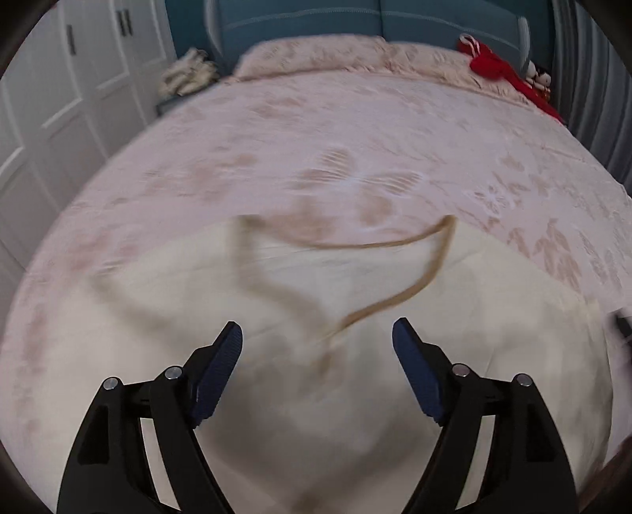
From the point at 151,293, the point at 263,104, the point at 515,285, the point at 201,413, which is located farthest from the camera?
the point at 263,104

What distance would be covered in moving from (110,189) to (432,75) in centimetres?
110.1

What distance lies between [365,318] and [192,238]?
0.179 m

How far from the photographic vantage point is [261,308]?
169mm

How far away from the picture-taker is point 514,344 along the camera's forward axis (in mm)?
126

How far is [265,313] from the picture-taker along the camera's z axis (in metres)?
0.166

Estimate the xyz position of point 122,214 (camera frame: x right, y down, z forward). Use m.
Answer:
(-0.284, -0.062, 0.270)

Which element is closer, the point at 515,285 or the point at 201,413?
the point at 201,413

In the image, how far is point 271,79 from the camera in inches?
29.02

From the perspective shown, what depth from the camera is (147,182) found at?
0.316m

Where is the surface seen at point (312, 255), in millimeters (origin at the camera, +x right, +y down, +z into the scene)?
(-3, -1, 195)

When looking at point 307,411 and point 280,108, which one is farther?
point 280,108

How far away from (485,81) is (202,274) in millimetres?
1217

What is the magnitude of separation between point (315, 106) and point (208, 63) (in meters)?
1.195

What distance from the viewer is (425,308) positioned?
0.513ft

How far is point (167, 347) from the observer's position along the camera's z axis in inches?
5.98

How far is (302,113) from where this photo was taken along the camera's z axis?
1.368ft
